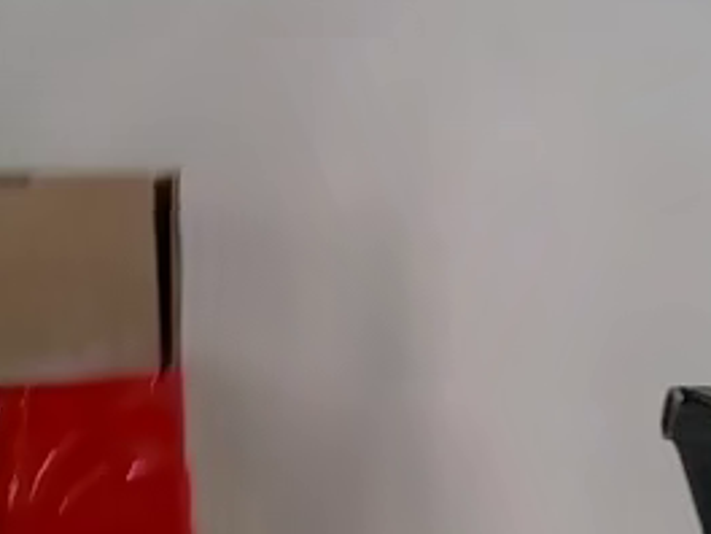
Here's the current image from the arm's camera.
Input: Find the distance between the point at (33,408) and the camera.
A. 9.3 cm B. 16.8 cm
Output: B.
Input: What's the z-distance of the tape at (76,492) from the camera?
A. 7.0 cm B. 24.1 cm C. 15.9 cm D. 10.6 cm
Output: C.
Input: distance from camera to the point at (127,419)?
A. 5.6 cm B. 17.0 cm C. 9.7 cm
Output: B.
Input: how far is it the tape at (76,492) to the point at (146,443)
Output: 1.4 cm
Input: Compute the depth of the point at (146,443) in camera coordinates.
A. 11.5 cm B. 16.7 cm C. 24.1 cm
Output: B.
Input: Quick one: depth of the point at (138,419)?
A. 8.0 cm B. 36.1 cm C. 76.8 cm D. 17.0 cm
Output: D.
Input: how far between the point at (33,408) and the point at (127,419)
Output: 1.5 cm
